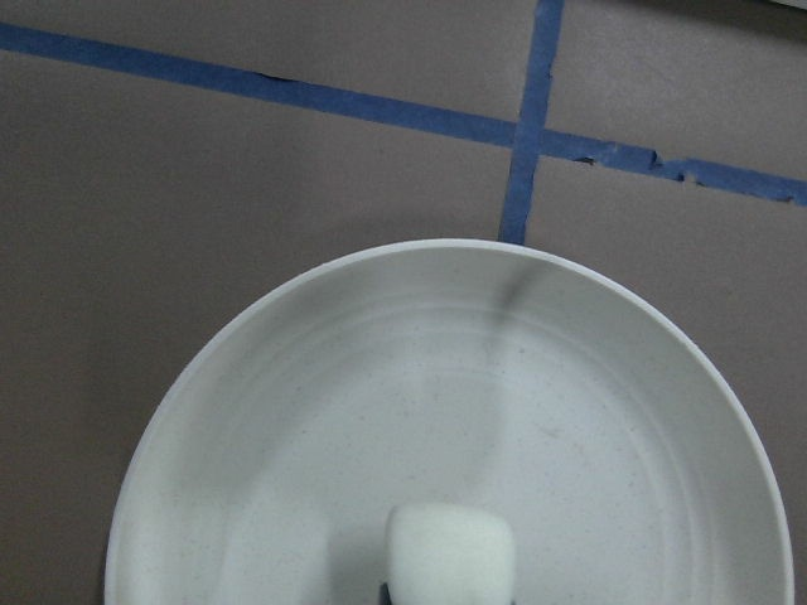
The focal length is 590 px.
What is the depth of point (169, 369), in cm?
20.0
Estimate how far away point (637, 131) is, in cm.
21.6
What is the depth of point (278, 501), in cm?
19.1
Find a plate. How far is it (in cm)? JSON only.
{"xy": [486, 374], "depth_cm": 19.9}
